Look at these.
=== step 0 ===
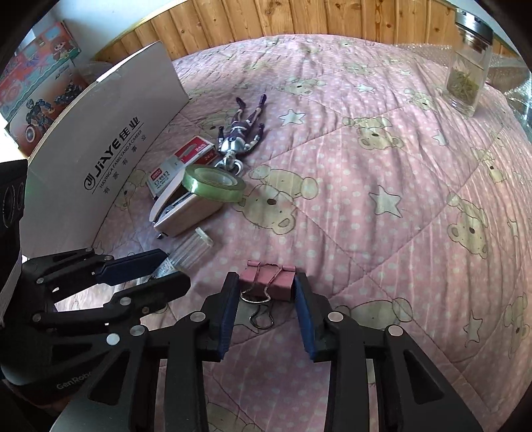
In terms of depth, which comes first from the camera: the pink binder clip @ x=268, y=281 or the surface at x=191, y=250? pink binder clip @ x=268, y=281
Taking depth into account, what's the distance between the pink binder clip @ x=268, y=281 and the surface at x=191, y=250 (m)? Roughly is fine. 0.07
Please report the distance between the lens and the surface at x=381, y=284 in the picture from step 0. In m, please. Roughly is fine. 0.11
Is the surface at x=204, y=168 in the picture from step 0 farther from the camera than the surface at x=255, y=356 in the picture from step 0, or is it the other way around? surface at x=204, y=168 in the picture from step 0
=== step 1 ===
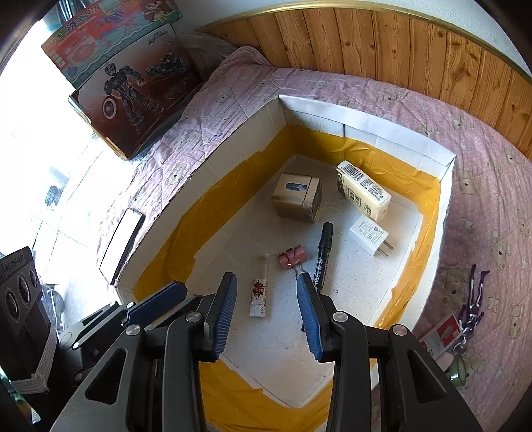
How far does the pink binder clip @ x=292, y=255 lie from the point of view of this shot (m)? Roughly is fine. 0.25
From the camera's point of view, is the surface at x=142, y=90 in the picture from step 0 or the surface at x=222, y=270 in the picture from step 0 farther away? surface at x=142, y=90 in the picture from step 0
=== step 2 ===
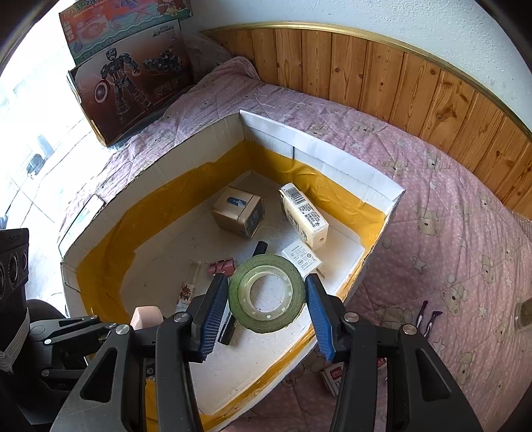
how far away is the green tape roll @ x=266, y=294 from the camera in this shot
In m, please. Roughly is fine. 0.23
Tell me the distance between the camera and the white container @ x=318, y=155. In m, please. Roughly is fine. 0.20
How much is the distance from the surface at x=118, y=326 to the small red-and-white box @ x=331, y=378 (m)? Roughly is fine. 0.20
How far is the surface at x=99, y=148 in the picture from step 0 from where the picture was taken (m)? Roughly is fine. 0.15
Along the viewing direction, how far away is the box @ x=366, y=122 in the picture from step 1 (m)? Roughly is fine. 0.17
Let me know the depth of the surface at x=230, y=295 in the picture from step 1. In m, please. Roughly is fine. 0.10
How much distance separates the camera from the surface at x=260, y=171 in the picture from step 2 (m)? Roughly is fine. 0.31
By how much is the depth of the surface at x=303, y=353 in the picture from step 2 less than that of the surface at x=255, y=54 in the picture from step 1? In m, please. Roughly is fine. 0.40
